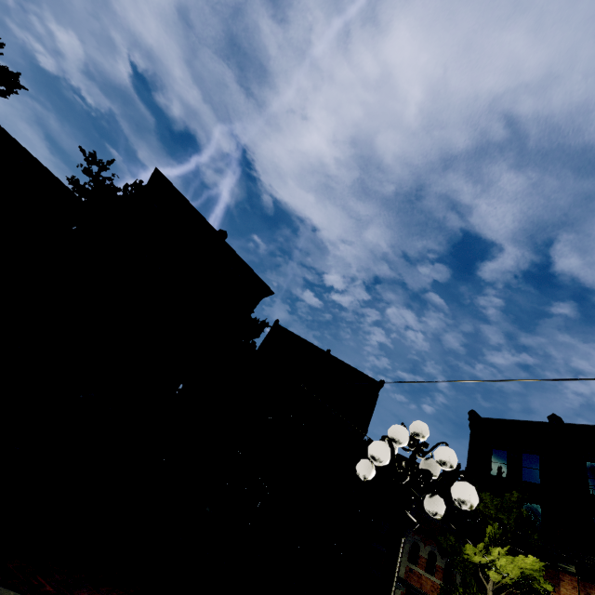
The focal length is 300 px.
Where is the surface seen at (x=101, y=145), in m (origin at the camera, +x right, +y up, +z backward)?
(-51.68, 40.14, -78.56)

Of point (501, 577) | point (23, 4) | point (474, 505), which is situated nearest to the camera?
point (474, 505)

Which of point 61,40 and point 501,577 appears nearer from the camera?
point 501,577

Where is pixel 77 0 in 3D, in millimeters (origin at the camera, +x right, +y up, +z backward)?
(-52335, 70702, -70812)

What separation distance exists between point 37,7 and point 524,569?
4668 inches

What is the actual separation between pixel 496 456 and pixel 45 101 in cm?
10736

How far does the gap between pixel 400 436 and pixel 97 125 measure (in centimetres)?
10268

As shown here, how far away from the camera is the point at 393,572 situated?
9.68 feet

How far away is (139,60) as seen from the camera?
7925cm

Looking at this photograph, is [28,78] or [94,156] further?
[28,78]

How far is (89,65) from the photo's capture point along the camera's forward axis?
245 feet

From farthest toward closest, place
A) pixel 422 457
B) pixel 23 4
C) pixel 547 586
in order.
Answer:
pixel 23 4
pixel 547 586
pixel 422 457

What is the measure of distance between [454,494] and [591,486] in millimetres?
22278

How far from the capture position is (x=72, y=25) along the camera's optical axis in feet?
234

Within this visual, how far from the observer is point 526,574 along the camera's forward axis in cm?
1419

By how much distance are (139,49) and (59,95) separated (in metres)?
23.7

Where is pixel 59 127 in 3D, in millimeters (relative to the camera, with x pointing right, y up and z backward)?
(-58885, 42061, -73750)

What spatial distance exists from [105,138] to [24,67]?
19.1m

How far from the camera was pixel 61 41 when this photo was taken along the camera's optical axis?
71125 mm

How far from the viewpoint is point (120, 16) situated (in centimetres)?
7506

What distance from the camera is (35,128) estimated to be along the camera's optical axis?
71.2m

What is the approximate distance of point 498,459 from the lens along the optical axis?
68.1ft

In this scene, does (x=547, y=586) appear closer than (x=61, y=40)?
Yes
